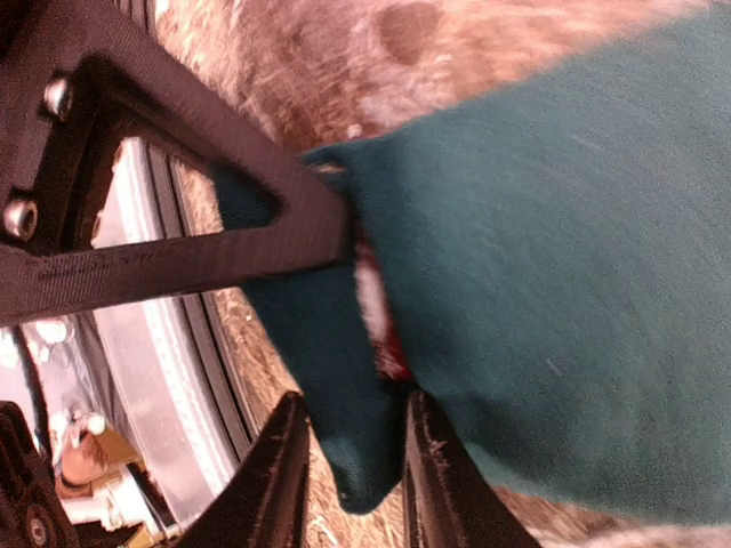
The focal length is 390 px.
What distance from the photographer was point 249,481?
0.050 meters

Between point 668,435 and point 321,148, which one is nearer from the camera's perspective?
point 668,435

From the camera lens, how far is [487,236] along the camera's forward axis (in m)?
0.069

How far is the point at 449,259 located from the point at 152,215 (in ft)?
0.627

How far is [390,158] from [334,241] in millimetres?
21

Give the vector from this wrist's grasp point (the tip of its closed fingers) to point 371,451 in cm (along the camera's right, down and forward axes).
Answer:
(0.3, 1.3, 0.8)

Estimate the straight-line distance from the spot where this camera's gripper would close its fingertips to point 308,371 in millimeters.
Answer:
15

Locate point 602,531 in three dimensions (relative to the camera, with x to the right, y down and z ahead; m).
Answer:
(0.054, 0.056, 0.061)

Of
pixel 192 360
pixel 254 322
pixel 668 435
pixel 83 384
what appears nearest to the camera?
pixel 668 435

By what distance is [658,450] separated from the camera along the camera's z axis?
52 mm

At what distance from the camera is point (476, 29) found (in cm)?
6.1

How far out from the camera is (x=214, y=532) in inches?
1.57

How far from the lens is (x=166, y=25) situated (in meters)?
0.158

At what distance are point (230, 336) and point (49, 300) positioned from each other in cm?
11.4

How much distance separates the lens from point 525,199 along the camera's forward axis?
6.3cm

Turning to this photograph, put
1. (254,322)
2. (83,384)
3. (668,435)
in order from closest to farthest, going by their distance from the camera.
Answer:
(668,435)
(254,322)
(83,384)

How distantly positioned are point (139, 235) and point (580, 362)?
24.4cm

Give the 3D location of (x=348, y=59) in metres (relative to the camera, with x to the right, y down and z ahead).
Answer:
(-0.001, -0.051, 0.084)

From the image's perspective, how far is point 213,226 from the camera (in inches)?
5.90

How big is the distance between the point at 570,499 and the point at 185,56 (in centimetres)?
20.6

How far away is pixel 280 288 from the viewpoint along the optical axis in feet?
0.267

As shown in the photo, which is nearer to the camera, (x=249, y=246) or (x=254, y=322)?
(x=249, y=246)

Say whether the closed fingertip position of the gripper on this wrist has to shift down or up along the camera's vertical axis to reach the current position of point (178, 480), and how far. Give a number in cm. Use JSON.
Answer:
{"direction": "down", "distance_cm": 18.4}

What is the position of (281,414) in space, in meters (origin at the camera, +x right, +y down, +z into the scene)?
(-0.013, 0.026, 0.068)

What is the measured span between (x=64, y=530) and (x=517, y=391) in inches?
4.95

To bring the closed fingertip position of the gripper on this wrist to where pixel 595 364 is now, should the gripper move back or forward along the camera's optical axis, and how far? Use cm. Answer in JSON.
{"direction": "back", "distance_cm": 2.1}

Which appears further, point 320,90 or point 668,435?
point 320,90
